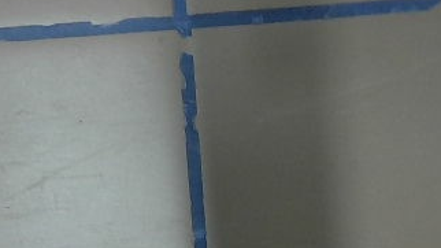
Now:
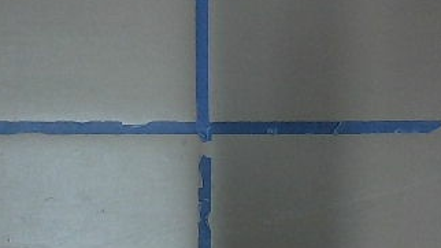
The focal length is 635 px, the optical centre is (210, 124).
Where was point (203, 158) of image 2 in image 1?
[184, 55]
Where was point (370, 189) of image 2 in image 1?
[367, 77]
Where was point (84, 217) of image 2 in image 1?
[60, 129]
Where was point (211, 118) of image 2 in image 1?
[189, 11]
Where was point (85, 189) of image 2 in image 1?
[58, 99]
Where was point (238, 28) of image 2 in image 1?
out of view
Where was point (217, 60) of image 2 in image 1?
out of view
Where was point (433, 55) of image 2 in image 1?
out of view
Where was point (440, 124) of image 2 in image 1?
out of view
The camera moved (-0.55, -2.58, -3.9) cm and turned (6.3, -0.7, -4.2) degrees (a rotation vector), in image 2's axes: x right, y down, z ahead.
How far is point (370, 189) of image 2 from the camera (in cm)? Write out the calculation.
Match in image 1: (367, 77)
Lens distortion: small
With the camera's turn undone = (367, 77) rotated by (-6.3, 0.7, 4.2) degrees = (376, 159)
Disparity in y = 159 - 189 = -30 px
Pixels from centre = 159 - 124 = 35 px
Depth = (focal length · move down - pixels from centre · move ahead) / disparity = (635 · (-2.58) - 35 · (-3.9)) / (-30) = (-1638.3 - (-136.5)) / (-30) = -1501.8 / (-30) = 50.1 cm
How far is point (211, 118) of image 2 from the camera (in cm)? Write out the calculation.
Match in image 1: (189, 11)
Lens distortion: small
With the camera's turn undone = (189, 11) rotated by (-6.3, 0.7, 4.2) degrees = (203, 81)
Disparity in y = 81 - 118 = -37 px
Pixels from centre = 81 - 124 = -43 px
Depth = (focal length · move down - pixels from centre · move ahead) / disparity = (635 · (-2.58) - (-43) · (-3.9)) / (-37) = (-1638.3 - 167.7) / (-37) = -1806 / (-37) = 48.8 cm
